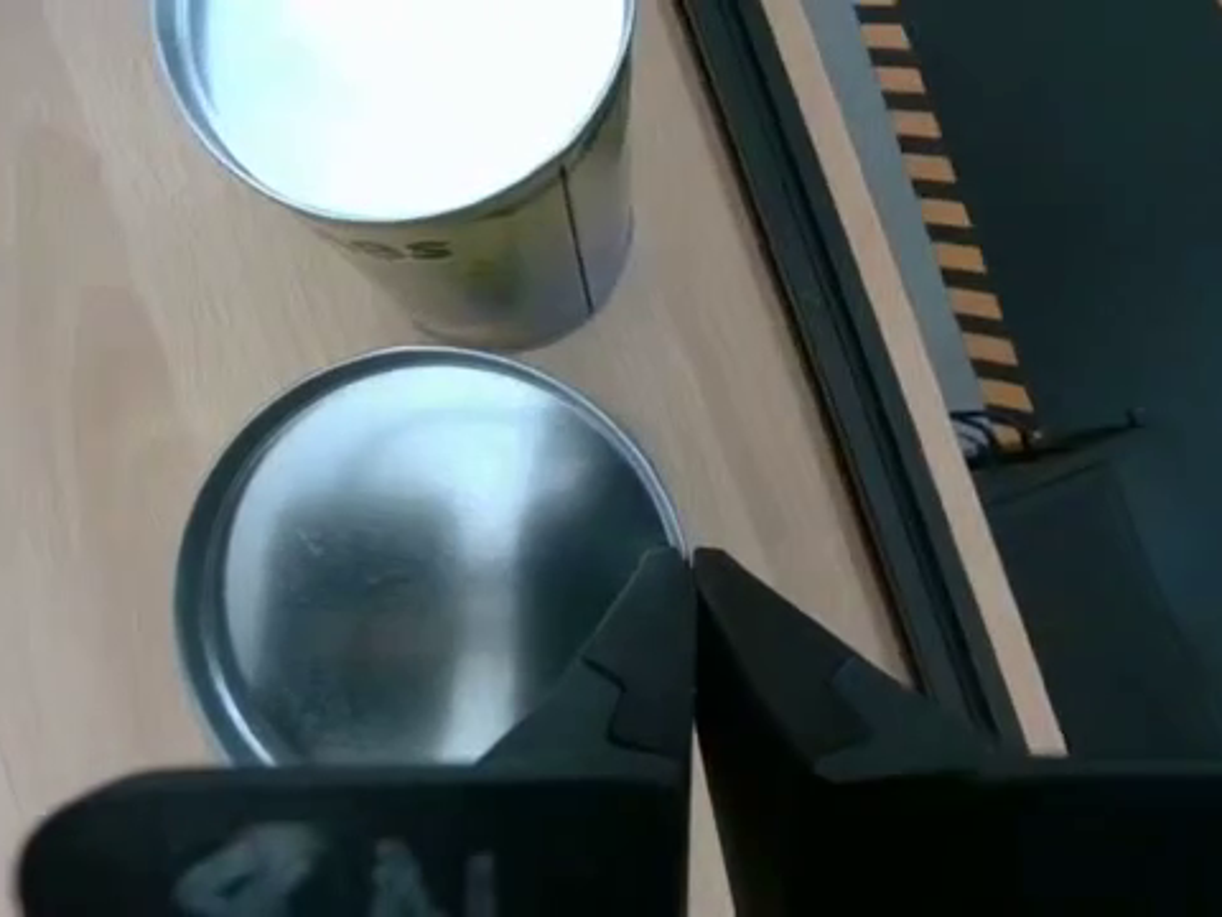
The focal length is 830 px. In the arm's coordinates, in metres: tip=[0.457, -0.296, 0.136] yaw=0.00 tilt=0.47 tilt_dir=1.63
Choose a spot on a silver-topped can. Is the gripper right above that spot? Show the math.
Silver-topped can: at (416, 115)
Spot straight below the gripper: (667, 575)
Error right in the picture ≈ -0.037 m
Error up in the picture ≈ 0.065 m
Picture right, in the arm's axes = (cos(yaw), sin(yaw)) = (cos(0.00), sin(0.00)) = (1.000, 0.000)
Picture up, in the arm's axes = (-sin(yaw), cos(yaw)) = (0.000, 1.000)
Move = error right × picture right + error up × picture up = -0.037 × (1.000, 0.000) + 0.065 × (0.000, 1.000) = (-0.037, 0.065) m
New position = tip + move = (0.457, -0.296) + (-0.037, 0.065) = (0.420, -0.231) m
Distance to move = √((-0.037)² + 0.065²) = 0.075 m
Lined up (within 0.02 m)? 0.075 ≥ 0.02, so no
